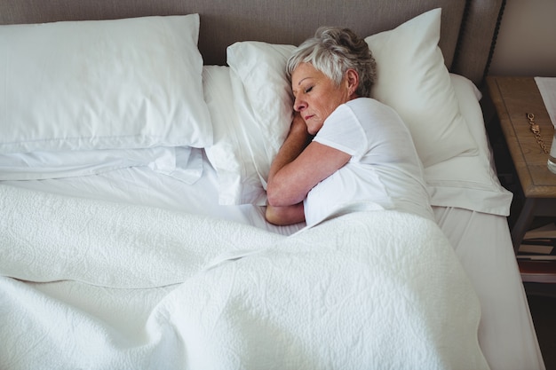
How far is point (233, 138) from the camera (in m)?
1.284
